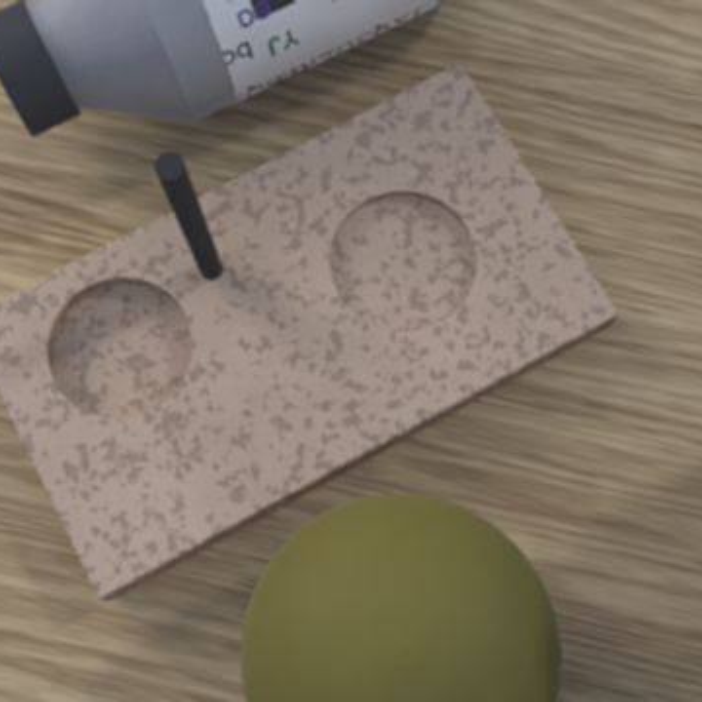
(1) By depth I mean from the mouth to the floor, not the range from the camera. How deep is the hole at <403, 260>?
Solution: about 3 mm
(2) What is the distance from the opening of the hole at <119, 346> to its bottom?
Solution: about 6 mm
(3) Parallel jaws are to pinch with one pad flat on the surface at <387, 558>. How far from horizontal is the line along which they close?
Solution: about 54°
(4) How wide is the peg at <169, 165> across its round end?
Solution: about 6 mm
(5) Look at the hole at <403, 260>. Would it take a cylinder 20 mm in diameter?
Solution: yes
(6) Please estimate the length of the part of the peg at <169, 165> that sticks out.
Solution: about 66 mm
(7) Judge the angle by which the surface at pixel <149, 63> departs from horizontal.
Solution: about 61°
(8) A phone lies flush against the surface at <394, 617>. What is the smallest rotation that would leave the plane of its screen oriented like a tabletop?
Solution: about 10°
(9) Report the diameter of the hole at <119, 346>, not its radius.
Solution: about 36 mm
